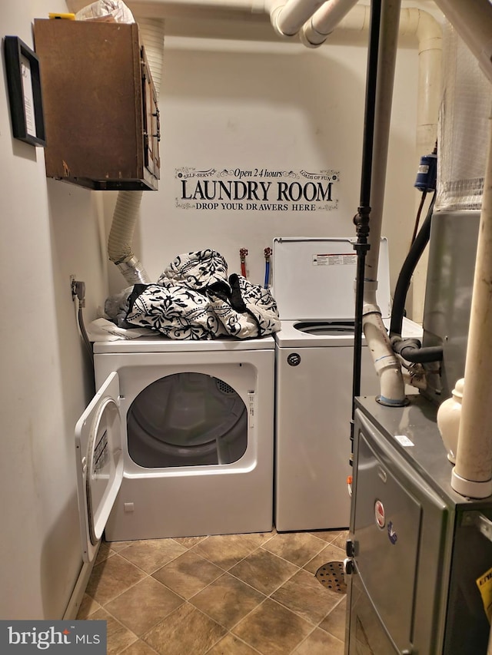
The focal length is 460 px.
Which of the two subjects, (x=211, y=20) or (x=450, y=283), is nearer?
(x=450, y=283)

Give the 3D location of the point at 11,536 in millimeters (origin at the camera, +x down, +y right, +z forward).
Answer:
(510, -572, 1116)

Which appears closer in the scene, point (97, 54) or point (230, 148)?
point (97, 54)

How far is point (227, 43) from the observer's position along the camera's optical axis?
7.77 ft

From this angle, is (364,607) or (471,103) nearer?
(471,103)

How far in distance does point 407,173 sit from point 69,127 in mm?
1880

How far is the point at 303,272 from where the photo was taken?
2455mm

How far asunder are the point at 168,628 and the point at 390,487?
1.09m

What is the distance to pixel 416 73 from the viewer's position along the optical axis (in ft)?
8.23

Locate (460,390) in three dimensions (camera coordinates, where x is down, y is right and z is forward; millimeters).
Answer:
(115, 389, 833)

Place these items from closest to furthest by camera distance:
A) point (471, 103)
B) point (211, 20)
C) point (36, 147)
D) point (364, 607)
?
point (471, 103)
point (364, 607)
point (36, 147)
point (211, 20)

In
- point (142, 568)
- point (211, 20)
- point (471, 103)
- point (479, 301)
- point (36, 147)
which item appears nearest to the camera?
point (479, 301)

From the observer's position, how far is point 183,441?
7.14ft

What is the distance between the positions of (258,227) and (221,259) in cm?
48

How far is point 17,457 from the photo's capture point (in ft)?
3.84

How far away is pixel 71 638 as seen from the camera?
4.40 ft

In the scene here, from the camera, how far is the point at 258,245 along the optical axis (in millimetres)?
2584

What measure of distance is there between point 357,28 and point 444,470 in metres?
2.20

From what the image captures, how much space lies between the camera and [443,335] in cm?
107

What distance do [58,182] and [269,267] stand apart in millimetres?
1259

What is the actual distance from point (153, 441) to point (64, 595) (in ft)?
2.39

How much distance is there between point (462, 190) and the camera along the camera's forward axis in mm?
958

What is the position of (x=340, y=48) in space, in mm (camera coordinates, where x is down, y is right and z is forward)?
(-1483, 504, 2434)
